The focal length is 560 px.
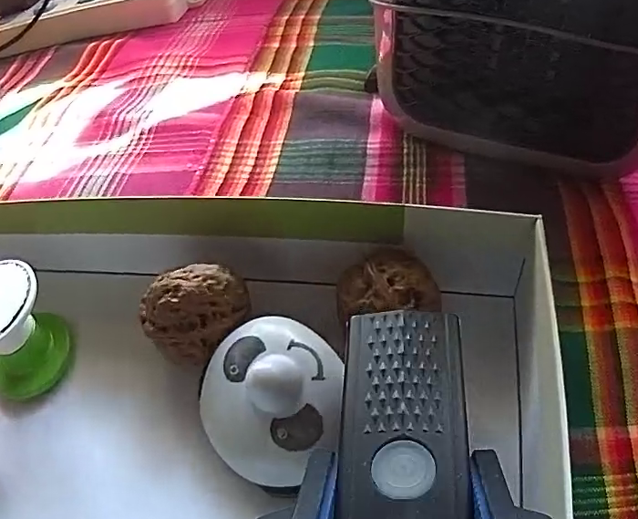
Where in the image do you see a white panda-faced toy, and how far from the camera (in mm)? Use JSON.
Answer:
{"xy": [270, 407], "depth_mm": 129}

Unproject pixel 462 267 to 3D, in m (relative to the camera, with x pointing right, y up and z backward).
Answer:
(0.042, -0.002, -0.160)

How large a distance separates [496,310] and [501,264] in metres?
0.016

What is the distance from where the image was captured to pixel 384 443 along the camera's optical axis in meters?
0.107

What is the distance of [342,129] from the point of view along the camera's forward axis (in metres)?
0.238

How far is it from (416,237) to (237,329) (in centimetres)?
5.5

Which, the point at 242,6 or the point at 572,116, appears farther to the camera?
the point at 242,6

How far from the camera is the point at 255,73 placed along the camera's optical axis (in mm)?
284

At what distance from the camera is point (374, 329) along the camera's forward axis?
12.9cm

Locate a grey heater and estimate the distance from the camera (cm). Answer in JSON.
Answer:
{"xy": [542, 5], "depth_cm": 16.0}

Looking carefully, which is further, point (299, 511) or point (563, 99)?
point (563, 99)

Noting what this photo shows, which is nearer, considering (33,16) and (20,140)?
(20,140)

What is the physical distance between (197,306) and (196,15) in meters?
0.281

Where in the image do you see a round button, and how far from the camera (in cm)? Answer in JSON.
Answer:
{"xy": [405, 471], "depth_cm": 10.2}

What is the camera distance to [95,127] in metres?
0.264

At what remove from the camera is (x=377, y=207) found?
152 mm

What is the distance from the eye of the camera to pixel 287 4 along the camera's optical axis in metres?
0.352

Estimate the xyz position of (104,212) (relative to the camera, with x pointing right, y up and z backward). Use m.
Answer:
(-0.069, 0.016, -0.171)

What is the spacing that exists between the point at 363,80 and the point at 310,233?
0.136 meters

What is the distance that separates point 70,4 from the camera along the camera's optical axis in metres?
0.353
